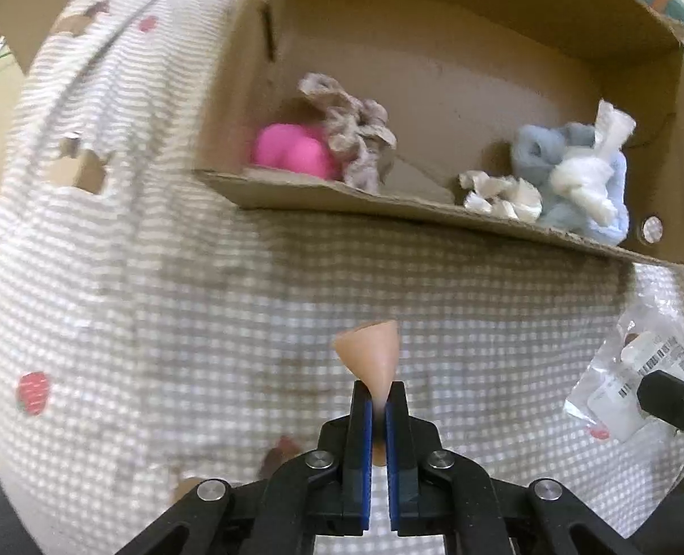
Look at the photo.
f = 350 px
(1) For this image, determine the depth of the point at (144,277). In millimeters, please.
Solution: 144 mm.
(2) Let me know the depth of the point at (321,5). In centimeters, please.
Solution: 18.6 cm.
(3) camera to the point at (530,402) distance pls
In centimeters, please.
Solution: 16.8 cm.
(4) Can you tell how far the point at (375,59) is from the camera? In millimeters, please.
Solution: 194 mm.
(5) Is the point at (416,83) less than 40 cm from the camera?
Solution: Yep.
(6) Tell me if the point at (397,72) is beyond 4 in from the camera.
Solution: Yep.
